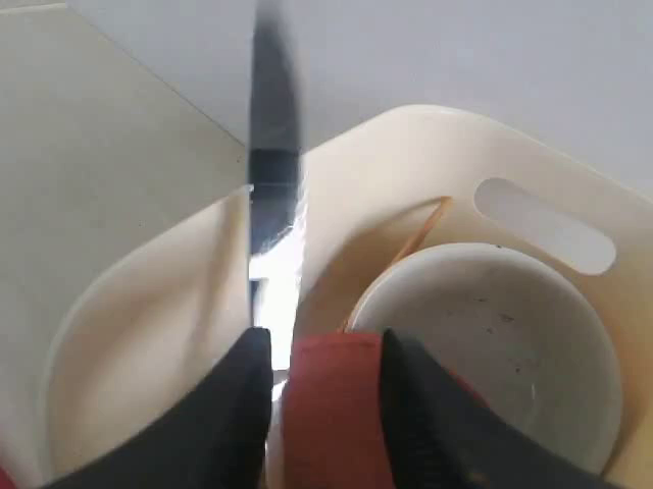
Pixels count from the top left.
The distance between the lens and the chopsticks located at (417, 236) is twelve inches.
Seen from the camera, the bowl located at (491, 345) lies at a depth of eleven inches.
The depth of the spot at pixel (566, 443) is nine inches.
